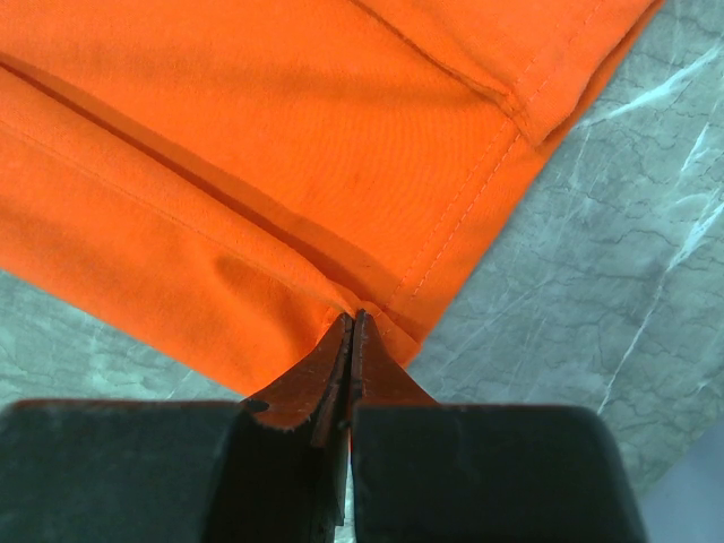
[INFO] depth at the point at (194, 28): 5.2 inches
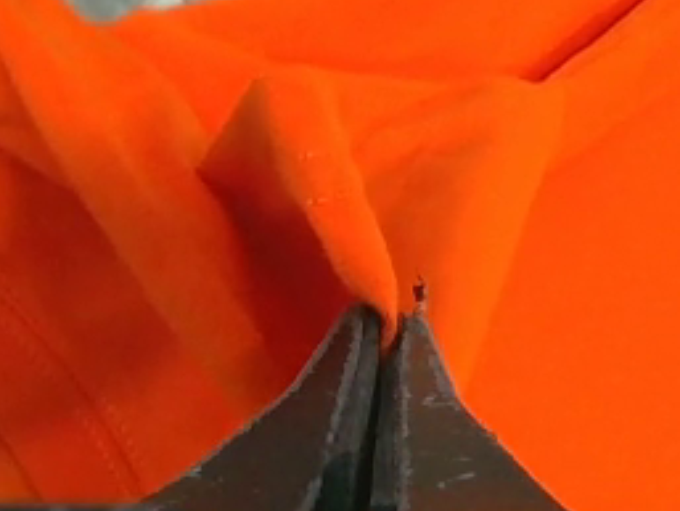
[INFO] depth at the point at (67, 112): 8.3 inches
